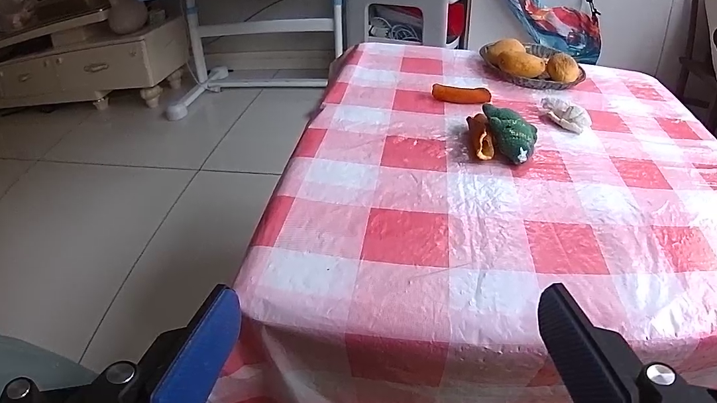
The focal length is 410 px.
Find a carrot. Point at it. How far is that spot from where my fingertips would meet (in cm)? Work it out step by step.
Where the fingertips would meet: pixel (385, 285), depth ≈ 13.1 cm
Carrot: pixel (442, 93), depth ≈ 45.0 cm
Ahead = object depth - fingertip depth = 45.0 - 13.1 = 31.9 cm
Right of the fingertips ≈ 6.3 cm
Down from the fingertips ≈ -13.1 cm
Total distance = √(ahead² + right² + down²) = √(31.9² + 6.3² + (-13.1)²) = 35.1 cm
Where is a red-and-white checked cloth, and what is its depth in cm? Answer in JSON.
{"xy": [398, 266], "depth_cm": 24.9}
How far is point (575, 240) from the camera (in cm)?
27.1
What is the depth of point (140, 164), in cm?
111.1
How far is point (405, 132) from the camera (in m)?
0.392
